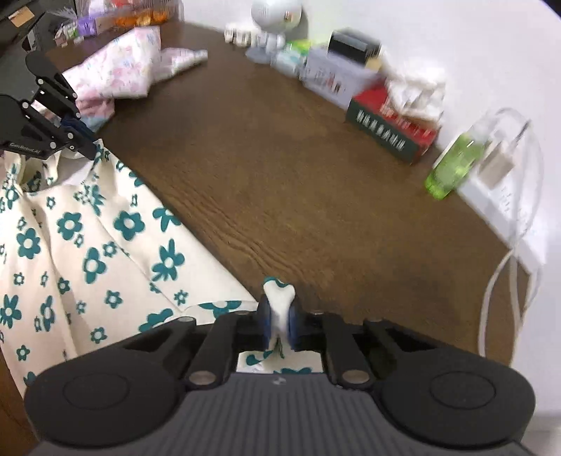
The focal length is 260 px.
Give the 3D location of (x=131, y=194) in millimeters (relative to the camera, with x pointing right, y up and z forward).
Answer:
(-138, 39, 203)

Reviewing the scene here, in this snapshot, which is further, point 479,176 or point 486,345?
point 479,176

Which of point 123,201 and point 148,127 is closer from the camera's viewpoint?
point 123,201

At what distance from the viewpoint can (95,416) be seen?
33mm

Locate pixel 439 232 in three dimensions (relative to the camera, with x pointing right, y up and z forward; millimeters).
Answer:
(167, 6, 244)

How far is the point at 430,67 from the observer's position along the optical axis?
24.8cm

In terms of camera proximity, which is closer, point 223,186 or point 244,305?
point 244,305

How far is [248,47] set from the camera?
1.297 ft

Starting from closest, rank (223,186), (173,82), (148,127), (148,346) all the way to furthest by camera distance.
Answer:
1. (148,346)
2. (223,186)
3. (148,127)
4. (173,82)

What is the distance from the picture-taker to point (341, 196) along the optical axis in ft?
0.809

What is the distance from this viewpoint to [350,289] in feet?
0.669

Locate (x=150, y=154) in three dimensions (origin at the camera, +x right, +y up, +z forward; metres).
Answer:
(-0.144, 0.090, 0.244)

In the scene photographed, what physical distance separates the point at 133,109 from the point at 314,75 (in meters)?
0.258

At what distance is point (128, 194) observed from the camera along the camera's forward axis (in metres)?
0.203

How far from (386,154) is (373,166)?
0.112ft

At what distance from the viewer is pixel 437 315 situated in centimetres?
20.1

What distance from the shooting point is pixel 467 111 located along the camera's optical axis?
0.814 feet

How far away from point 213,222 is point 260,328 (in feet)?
0.470

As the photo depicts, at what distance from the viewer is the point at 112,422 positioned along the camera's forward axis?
33 mm

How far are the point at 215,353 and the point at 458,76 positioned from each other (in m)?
0.376

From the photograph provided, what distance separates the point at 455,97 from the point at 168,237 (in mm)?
371

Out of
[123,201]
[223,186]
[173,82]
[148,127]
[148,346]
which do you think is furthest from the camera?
[173,82]

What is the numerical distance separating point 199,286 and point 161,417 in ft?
0.469
